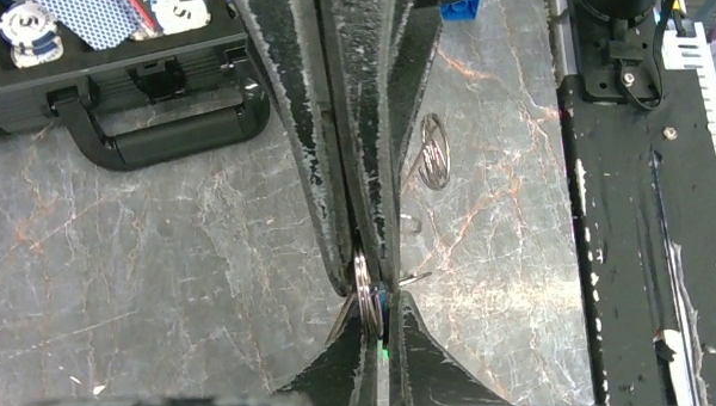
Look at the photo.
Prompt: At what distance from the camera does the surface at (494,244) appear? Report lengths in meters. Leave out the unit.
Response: 0.371

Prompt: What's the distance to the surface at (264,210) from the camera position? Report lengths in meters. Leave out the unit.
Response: 0.385

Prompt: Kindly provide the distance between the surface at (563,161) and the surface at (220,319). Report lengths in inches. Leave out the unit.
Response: 11.1

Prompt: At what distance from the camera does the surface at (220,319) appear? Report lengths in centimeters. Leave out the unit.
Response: 35.6

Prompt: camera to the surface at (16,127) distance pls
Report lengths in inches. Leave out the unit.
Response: 15.4

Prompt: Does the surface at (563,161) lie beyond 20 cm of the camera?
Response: yes

